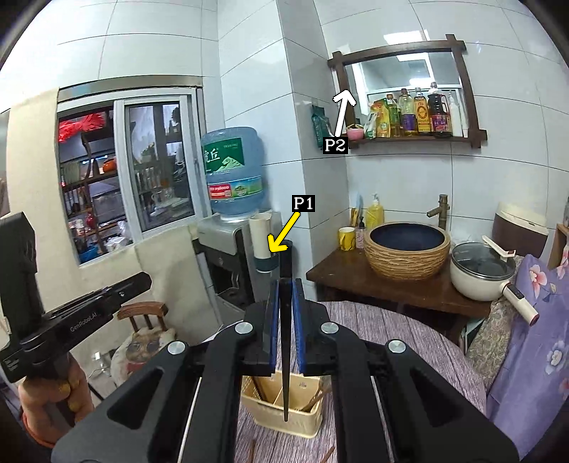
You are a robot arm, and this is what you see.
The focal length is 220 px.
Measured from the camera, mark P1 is 882 millimeters away.
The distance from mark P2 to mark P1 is 904 millimeters.
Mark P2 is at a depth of 971 millimeters.
